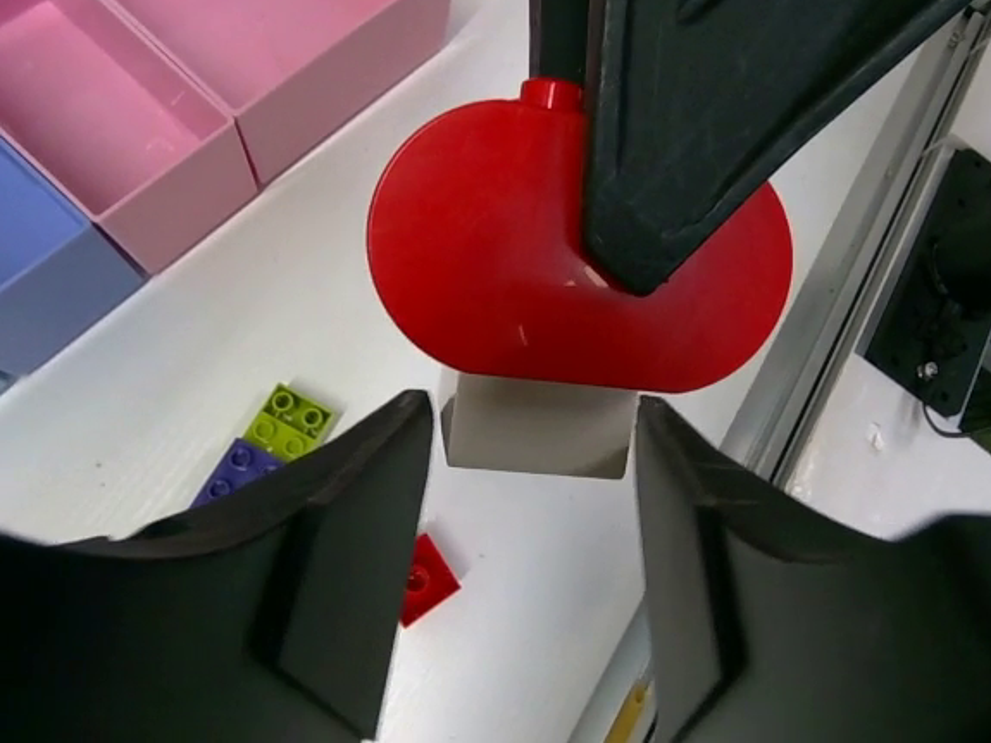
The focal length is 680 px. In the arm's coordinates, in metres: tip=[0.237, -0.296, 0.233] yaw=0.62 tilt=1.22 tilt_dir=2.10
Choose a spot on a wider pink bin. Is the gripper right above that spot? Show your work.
Wider pink bin: at (297, 14)
Going straight down, the gripper lands at: (524, 411)
Error right in the picture ≈ -0.105 m
Error up in the picture ≈ 0.276 m
Picture right, in the arm's axes = (cos(yaw), sin(yaw)) = (cos(0.62), sin(0.62)) = (0.814, 0.581)
Picture up, in the arm's axes = (-sin(yaw), cos(yaw)) = (-0.581, 0.814)
Move = error right × picture right + error up × picture up = -0.105 × (0.814, 0.581) + 0.276 × (-0.581, 0.814) = (-0.246, 0.164) m
Goal = tip + move = (0.237, -0.296) + (-0.246, 0.164) = (-0.009, -0.132) m
Length of the move = √((-0.246)² + 0.164²) = 0.296 m
Lined up (within 0.02 m)? 0.296 ≥ 0.02, so no
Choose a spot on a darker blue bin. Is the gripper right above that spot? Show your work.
Darker blue bin: at (62, 276)
Going straight down, the gripper lands at: (524, 411)
Error right in the picture ≈ -0.172 m
Error up in the picture ≈ 0.082 m
Picture right, in the arm's axes = (cos(yaw), sin(yaw)) = (cos(0.62), sin(0.62)) = (0.814, 0.581)
Picture up, in the arm's axes = (-sin(yaw), cos(yaw)) = (-0.581, 0.814)
Move = error right × picture right + error up × picture up = -0.172 × (0.814, 0.581) + 0.082 × (-0.581, 0.814) = (-0.188, -0.033) m
Goal = tip + move = (0.237, -0.296) + (-0.188, -0.033) = (0.049, -0.329) m
Length of the move = √((-0.188)² + (-0.033)²) = 0.191 m
Lined up (within 0.02 m)? 0.191 ≥ 0.02, so no
